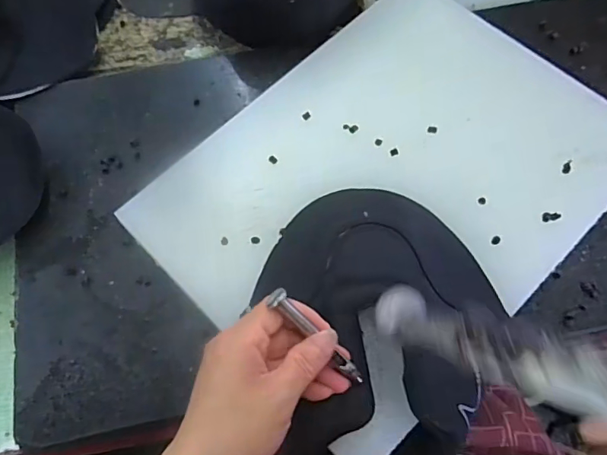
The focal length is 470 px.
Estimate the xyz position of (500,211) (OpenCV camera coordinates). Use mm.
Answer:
(140, -12, 359)

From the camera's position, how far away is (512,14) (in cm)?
47.3

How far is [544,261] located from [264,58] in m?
0.28

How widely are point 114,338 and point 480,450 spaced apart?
12.88 inches

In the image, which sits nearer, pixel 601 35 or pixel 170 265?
pixel 170 265

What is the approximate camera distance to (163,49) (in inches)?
18.58

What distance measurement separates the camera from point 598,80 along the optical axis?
444 millimetres

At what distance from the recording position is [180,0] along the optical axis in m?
0.49

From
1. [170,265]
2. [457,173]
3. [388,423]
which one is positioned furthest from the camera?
[457,173]

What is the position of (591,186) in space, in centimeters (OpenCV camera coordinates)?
(20.9, -3.0, 37.2)

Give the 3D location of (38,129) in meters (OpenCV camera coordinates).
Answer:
(-0.233, -0.086, 0.390)

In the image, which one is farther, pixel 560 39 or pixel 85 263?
pixel 560 39

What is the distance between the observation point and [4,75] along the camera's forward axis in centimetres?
40.1

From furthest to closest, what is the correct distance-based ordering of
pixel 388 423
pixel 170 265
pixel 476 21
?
1. pixel 476 21
2. pixel 170 265
3. pixel 388 423

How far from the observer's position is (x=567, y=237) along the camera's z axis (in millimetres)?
355

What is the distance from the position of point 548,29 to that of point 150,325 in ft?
1.44

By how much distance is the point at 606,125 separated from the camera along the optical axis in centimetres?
38.8

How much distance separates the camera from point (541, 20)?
1.526ft

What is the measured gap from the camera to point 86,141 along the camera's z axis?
1.278ft

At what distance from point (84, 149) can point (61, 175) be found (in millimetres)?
30

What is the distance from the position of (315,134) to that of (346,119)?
28mm

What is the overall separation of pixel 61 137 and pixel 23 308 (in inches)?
5.92
